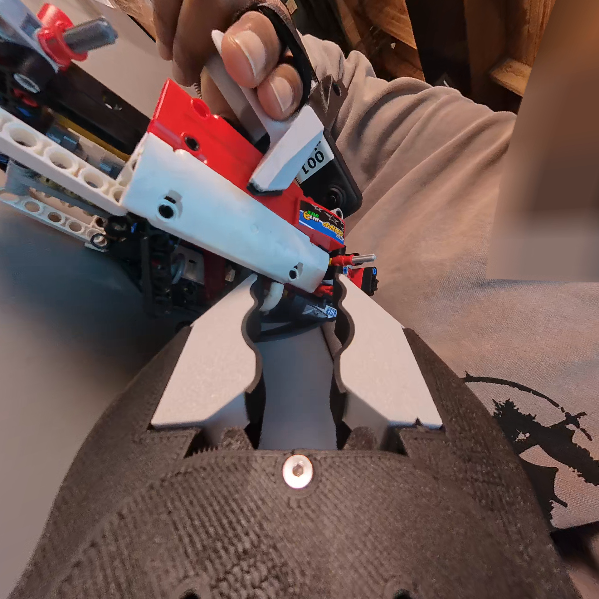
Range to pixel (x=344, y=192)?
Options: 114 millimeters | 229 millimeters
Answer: 229 millimeters
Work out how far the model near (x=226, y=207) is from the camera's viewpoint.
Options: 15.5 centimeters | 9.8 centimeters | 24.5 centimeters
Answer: 9.8 centimeters
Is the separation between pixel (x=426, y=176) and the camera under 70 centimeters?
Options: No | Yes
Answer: Yes
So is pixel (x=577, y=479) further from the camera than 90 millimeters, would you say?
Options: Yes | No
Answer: Yes
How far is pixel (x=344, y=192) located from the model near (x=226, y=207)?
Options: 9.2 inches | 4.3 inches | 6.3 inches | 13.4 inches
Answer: 6.3 inches
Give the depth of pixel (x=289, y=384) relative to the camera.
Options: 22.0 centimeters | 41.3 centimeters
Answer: 22.0 centimeters
